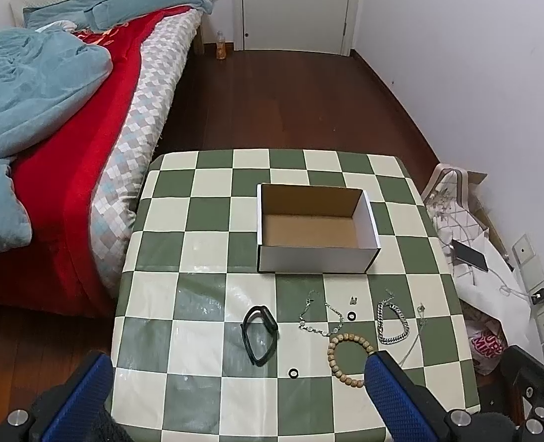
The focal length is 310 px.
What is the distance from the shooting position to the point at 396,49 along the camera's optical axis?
1.570 m

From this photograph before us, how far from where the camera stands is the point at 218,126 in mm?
1469

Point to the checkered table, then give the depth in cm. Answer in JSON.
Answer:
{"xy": [185, 244], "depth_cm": 49.3}

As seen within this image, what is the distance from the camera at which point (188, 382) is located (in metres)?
0.355

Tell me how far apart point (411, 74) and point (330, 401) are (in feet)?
5.572

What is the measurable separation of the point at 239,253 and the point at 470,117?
1.165 m

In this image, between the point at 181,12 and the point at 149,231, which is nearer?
the point at 149,231

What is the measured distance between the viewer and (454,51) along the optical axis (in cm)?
104.4

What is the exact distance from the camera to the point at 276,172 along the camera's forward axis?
0.615 m

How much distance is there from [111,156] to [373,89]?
72.72 inches

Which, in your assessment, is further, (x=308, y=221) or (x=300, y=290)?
(x=308, y=221)

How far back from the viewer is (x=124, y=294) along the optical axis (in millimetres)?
426

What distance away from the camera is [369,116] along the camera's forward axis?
165.9 cm

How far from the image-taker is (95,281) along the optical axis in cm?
54.0

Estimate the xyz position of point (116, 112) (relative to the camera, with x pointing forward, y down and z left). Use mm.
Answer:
(688, -296, 390)

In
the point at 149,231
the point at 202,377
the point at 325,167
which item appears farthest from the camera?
the point at 325,167

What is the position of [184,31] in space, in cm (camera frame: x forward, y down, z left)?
(125.4, -94.6, 39.0)

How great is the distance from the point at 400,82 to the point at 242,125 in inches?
39.22
